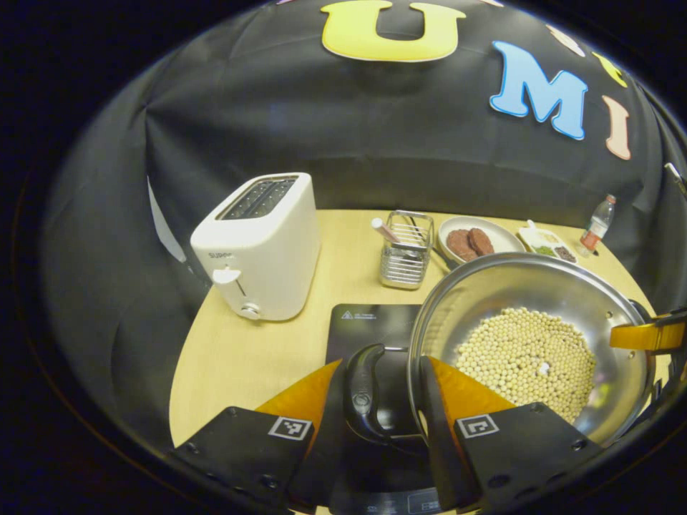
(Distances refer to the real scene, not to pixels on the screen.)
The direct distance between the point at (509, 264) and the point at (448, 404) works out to 193 millimeters.
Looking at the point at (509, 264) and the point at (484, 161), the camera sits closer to the point at (509, 264).
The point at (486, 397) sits 75 millimeters from the camera.
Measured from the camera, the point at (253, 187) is 359 millimeters away.
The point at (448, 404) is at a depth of 77 millimeters.
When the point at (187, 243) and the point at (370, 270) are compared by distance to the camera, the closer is the point at (370, 270).
